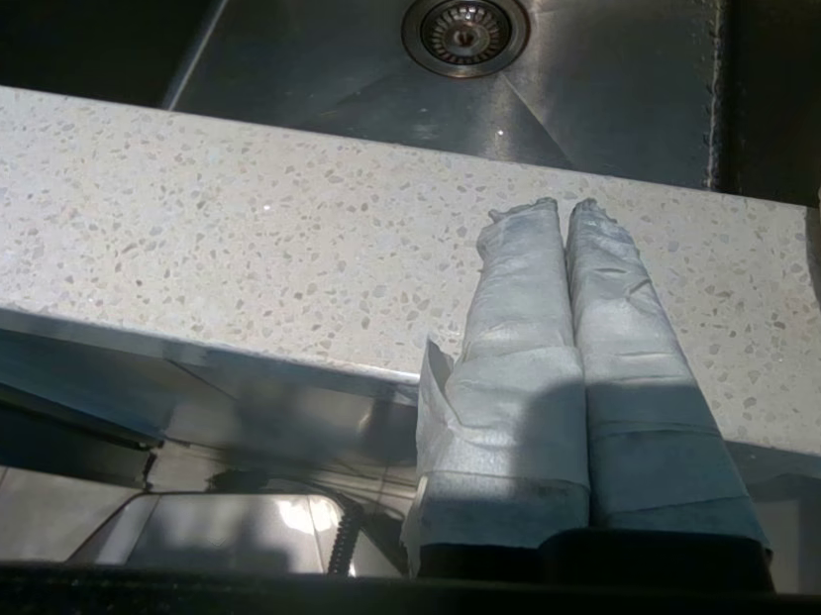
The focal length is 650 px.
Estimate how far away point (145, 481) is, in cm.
102.4
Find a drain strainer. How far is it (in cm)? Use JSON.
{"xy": [466, 27], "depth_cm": 60.2}
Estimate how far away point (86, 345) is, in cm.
28.6
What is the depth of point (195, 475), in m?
1.025
